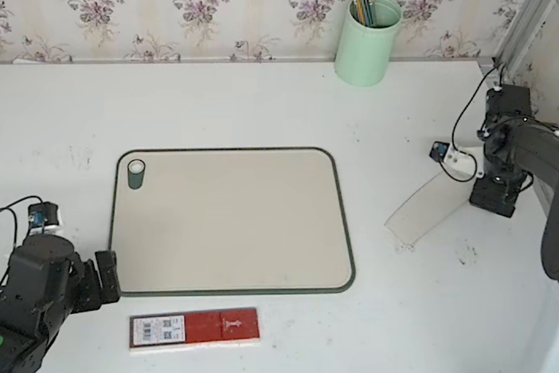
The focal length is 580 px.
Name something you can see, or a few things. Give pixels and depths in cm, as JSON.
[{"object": "green pencil cup", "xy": [363, 56], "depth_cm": 114.4}, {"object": "pencils in cup", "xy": [361, 6], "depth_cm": 111.0}]
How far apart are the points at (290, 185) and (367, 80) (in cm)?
32.1
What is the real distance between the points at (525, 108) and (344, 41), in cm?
39.5
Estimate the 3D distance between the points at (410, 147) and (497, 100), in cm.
24.9
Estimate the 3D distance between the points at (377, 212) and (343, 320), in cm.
20.2
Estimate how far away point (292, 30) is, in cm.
122.4
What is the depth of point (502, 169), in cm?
84.4
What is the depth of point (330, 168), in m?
1.05
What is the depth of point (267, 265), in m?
0.95
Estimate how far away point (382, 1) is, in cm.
114.6
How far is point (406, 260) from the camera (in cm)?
94.9
